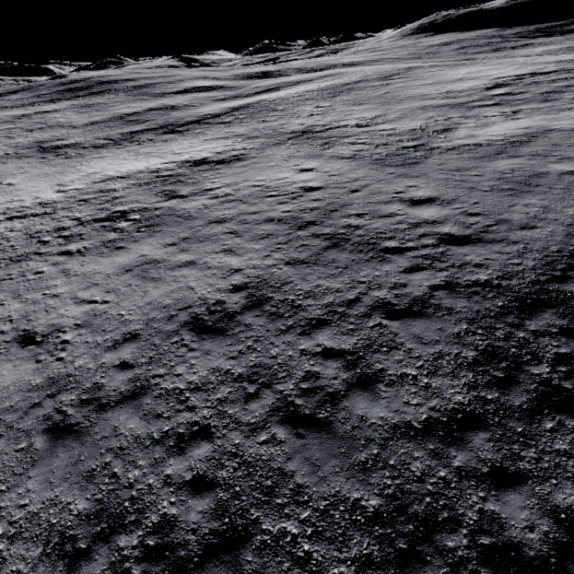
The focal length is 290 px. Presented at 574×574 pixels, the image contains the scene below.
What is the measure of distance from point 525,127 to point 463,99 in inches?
392

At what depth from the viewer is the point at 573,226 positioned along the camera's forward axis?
32.3 feet

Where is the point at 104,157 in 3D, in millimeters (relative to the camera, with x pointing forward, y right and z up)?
(29923, -18544, 13196)

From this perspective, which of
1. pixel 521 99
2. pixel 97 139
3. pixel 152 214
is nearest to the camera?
pixel 152 214

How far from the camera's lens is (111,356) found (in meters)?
8.71

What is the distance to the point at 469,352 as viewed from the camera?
7281mm

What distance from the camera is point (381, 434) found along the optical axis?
245 inches

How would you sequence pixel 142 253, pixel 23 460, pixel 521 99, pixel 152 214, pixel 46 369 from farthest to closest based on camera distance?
pixel 521 99, pixel 152 214, pixel 142 253, pixel 46 369, pixel 23 460

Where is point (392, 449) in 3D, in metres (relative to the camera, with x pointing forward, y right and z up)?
(6.01, 2.14, -3.31)

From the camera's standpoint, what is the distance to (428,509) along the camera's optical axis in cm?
527

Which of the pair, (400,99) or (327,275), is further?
(400,99)

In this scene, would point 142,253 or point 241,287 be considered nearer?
point 241,287

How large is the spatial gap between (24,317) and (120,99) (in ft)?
238

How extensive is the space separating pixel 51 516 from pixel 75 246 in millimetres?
12403

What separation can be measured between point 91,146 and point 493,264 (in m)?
41.6

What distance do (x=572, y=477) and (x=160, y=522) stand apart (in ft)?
25.0

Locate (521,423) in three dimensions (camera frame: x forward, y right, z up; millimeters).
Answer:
(6015, 4763, -2777)

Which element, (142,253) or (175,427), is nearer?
(175,427)

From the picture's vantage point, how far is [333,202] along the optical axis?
1410 centimetres

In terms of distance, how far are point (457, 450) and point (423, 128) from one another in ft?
67.8

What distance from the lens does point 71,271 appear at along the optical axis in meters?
12.7

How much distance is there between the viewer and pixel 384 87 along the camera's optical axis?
3451cm

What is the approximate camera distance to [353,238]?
38.0 ft
